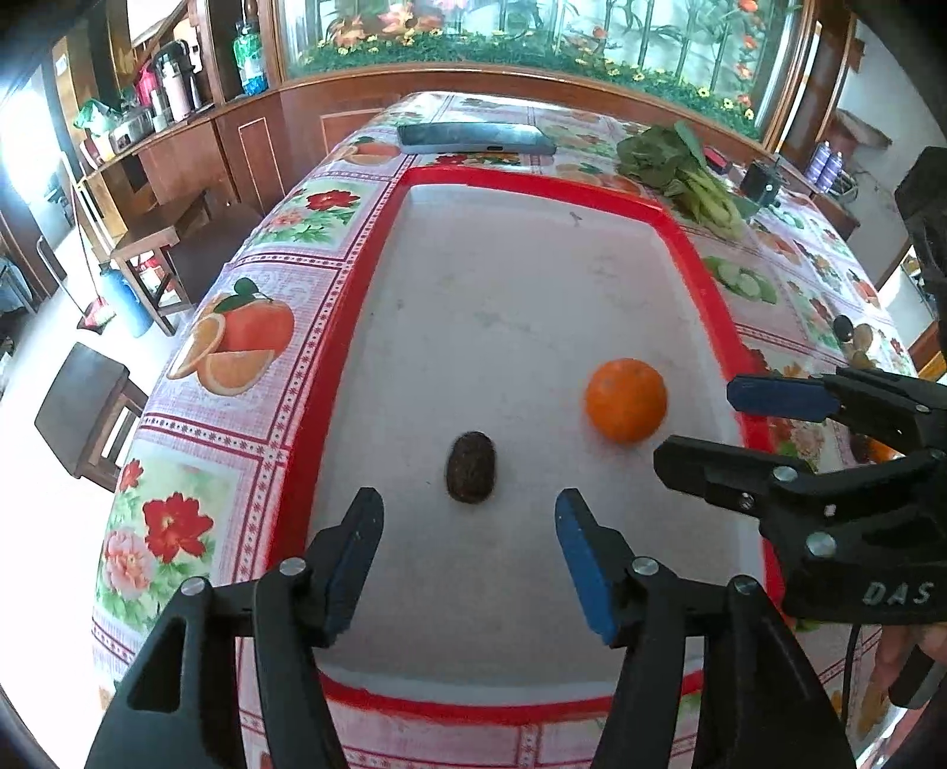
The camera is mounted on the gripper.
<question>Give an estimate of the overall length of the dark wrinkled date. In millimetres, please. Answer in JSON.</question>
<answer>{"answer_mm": 27}</answer>
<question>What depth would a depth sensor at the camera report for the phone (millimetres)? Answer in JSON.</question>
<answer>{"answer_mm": 305}</answer>
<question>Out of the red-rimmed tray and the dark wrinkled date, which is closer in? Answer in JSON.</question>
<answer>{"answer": "dark wrinkled date"}</answer>
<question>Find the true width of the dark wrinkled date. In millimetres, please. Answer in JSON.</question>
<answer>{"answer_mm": 19}</answer>
